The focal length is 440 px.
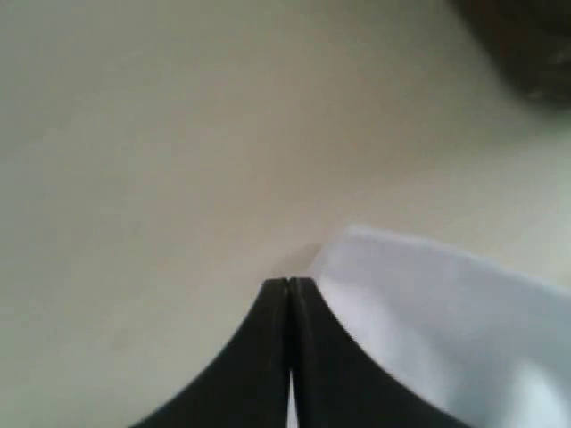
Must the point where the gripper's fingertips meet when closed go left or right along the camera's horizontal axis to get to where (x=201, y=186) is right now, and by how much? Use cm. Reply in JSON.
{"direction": "left", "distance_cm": 3.6}

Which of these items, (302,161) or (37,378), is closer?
(37,378)

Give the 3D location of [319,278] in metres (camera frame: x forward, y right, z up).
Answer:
(0.166, 0.014, -0.032)

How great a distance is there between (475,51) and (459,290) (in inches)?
4.77

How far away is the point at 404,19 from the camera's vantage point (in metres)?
0.23

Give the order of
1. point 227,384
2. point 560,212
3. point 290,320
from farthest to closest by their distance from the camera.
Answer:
1. point 560,212
2. point 290,320
3. point 227,384

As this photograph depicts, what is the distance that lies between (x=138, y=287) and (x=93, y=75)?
107mm

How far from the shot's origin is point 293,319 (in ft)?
0.31

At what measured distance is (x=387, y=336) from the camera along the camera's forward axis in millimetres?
158

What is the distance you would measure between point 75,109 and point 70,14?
0.06 m

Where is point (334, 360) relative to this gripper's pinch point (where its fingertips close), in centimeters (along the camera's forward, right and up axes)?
(-4.3, 0.7, 0.3)

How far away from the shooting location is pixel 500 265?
0.560 feet

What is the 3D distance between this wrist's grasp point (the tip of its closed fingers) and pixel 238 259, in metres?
0.05

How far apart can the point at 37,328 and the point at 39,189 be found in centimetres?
5.7

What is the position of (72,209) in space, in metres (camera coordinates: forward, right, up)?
(0.177, -0.084, -0.006)

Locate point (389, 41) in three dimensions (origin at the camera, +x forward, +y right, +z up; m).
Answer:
(0.220, 0.053, 0.076)

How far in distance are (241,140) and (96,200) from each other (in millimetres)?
64

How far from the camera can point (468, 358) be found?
0.510ft

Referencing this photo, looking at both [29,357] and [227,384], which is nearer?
[227,384]

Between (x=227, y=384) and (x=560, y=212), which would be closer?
(x=227, y=384)

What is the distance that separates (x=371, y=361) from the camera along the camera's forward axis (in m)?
0.08

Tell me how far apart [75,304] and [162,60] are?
0.388ft

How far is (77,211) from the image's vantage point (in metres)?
0.18

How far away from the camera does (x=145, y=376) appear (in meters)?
0.15

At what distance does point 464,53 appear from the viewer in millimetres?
217

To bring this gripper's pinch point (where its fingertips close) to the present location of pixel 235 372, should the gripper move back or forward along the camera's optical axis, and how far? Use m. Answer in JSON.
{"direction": "back", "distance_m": 0.046}

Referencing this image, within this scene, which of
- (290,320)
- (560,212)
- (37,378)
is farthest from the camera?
(560,212)
